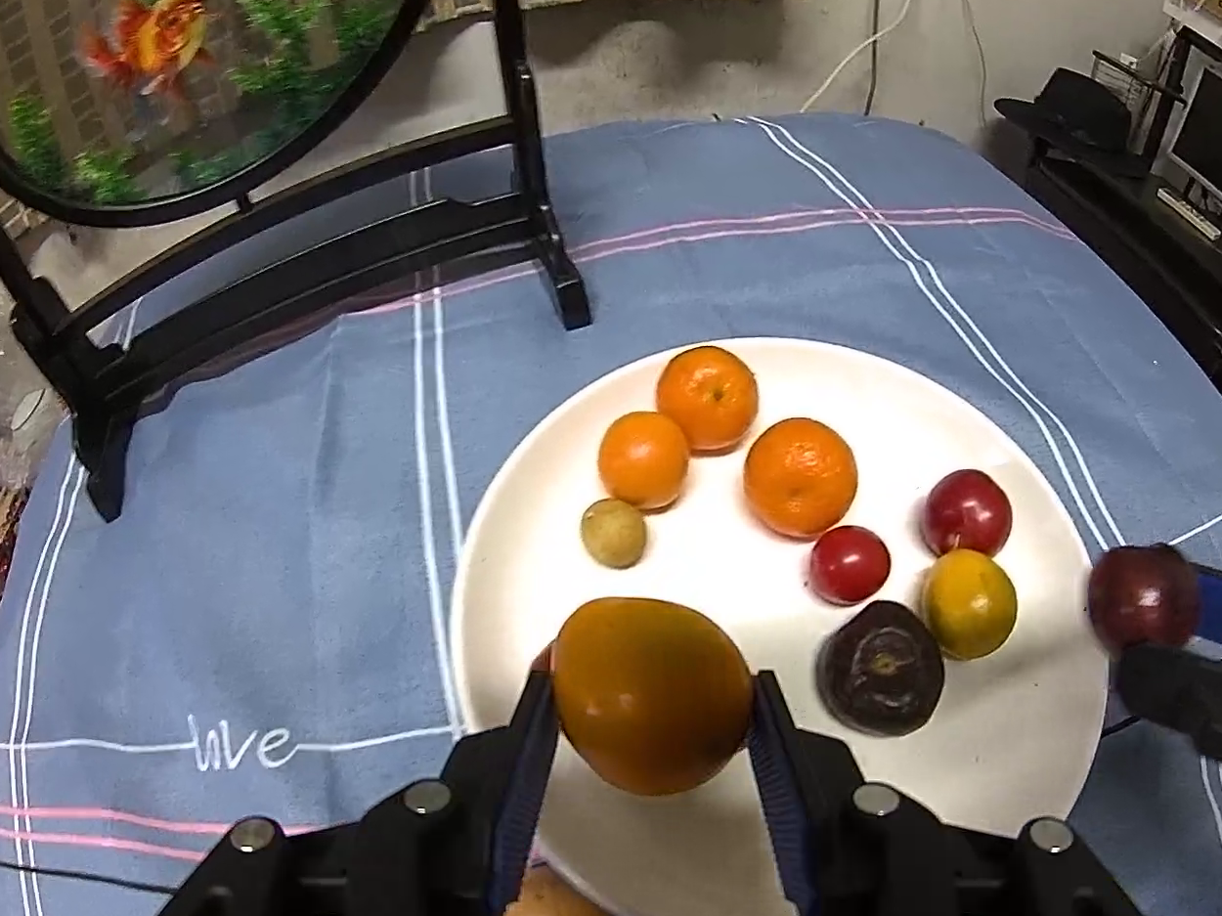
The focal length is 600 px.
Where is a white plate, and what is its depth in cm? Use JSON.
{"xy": [684, 866], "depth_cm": 17.4}
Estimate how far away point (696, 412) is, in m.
0.242
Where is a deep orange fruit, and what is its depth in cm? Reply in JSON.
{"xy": [640, 459], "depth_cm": 23.0}
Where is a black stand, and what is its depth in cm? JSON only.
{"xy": [402, 235], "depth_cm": 31.2}
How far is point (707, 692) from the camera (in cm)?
10.3
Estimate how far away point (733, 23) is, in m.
0.711
